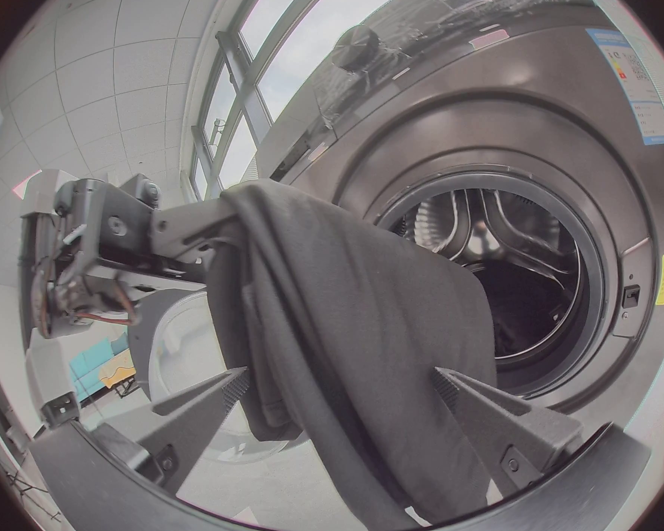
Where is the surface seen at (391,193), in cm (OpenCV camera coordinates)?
(6.8, -8.3, 21.3)

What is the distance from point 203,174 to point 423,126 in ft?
11.050

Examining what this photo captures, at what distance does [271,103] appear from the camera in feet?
3.776

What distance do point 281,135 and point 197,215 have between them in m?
0.257

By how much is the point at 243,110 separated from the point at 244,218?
170.6cm

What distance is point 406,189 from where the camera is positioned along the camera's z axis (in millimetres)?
198

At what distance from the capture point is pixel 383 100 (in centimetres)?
16.0

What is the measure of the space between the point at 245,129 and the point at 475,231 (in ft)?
6.313

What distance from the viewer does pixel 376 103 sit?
16.6 cm

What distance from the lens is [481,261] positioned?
39.3cm

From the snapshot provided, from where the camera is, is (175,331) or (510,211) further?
(510,211)

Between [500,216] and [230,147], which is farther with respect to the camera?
[230,147]

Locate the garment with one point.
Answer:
(350, 322)

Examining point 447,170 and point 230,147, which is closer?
point 447,170

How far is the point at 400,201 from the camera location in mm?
205

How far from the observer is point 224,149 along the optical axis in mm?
1801

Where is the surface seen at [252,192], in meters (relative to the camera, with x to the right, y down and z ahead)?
(-0.041, -0.038, 0.094)

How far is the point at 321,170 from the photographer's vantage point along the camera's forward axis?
0.257 meters
